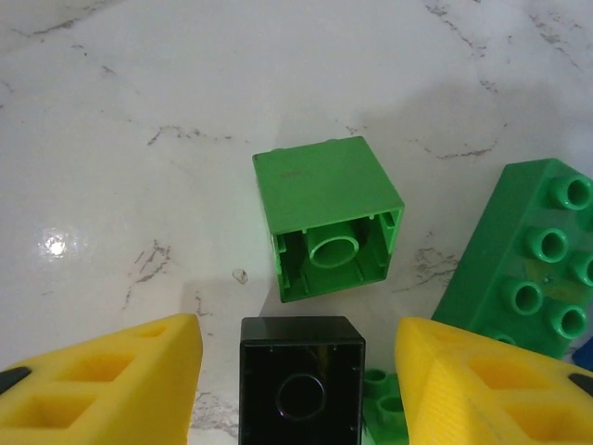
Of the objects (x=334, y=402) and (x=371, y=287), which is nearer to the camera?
(x=334, y=402)

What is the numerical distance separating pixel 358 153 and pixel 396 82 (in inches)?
1.35

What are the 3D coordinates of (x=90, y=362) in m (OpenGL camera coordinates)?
(-0.040, -0.028, -0.071)

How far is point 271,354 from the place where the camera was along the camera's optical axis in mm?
89

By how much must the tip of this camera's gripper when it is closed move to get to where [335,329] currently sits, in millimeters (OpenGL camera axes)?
(10, 0, -4)

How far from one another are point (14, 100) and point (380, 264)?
112 millimetres

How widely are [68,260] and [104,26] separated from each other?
0.07 m

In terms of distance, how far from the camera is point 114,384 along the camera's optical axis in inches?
2.39

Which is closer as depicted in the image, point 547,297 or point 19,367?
point 19,367

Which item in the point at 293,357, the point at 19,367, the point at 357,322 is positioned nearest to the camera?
the point at 19,367

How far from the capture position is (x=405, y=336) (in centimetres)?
8.8

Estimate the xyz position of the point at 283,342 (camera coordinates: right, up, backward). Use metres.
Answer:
(-0.003, -0.030, -0.089)

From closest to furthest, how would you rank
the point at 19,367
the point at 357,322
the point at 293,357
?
1. the point at 19,367
2. the point at 293,357
3. the point at 357,322

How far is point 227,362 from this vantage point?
111mm

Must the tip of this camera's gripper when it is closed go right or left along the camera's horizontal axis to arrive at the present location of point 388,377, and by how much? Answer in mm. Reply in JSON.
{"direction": "right", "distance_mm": 28}

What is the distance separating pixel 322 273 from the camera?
0.337 ft

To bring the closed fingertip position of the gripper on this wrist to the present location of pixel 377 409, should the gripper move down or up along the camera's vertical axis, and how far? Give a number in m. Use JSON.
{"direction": "down", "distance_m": 0.022}

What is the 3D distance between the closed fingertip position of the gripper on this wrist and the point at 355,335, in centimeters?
1.5

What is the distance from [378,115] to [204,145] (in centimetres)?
5.4

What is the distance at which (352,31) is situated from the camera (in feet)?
0.36

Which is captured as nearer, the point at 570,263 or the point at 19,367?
the point at 19,367

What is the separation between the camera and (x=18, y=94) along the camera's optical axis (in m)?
0.10

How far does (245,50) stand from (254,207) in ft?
0.15

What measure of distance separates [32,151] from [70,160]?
0.034ft

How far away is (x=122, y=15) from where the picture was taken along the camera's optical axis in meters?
0.10

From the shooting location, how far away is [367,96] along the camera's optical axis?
0.11 m

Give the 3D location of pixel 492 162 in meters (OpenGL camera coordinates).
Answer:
(0.065, 0.019, -0.119)
